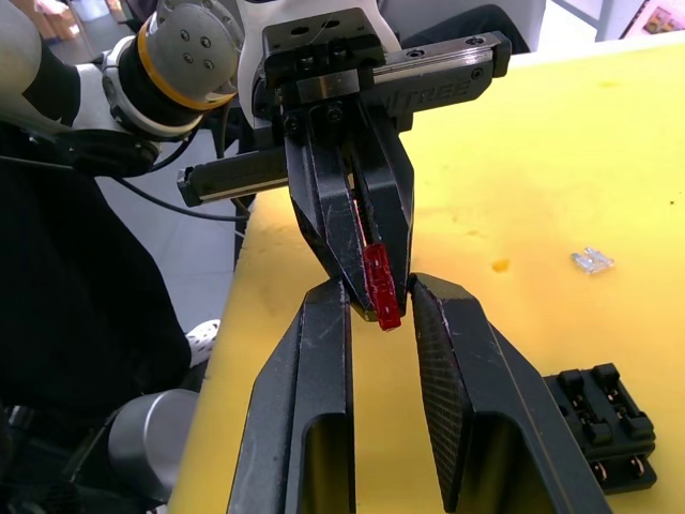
Query: Can you tell how far the grey-white fuse seen at x=591, y=260 is from the camera?
A) 25.4 cm
B) 51.5 cm
C) 12.5 cm
Result: A
Query: The red fuse seen at x=377, y=281 and the black fuse box seen at x=602, y=423: how much farther off is the second one?
A) 3.4 cm
B) 6.6 cm
Result: B
Query: Along the camera's optical axis, how much farther is pixel x=596, y=275 than pixel x=460, y=391?
A) 9.6 cm
B) 65.9 cm
C) 18.2 cm
D) 34.6 cm
Result: C
Query: Pixel x=552, y=410 and pixel x=419, y=81: which of them is farther from the lens?
A) pixel x=552, y=410
B) pixel x=419, y=81
Result: B
Query: How much distance lies between the red fuse seen at x=377, y=281 and pixel x=453, y=56, point to point?
A) 16.4 cm
B) 8.4 cm
Result: B
Query: Now find how far the black fuse box seen at x=602, y=423 is from the grey-white fuse seen at x=591, y=260.
A) 12.3 cm
B) 24.7 cm
C) 49.6 cm
Result: A
Query: Is pixel x=311, y=103 more in the foreground than pixel x=333, y=239?
A) Yes
B) No
Result: B
